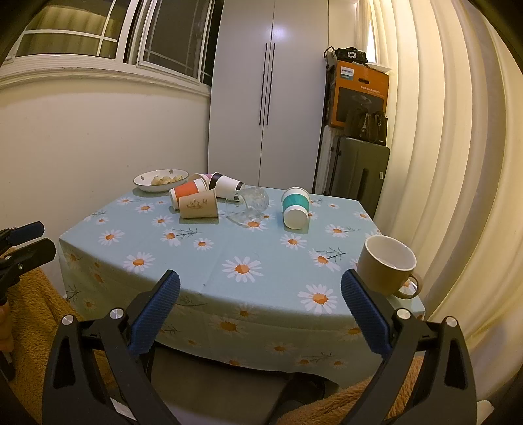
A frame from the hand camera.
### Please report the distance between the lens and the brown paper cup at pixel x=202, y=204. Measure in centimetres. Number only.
44.3

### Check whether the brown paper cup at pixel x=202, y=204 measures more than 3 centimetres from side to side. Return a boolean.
True

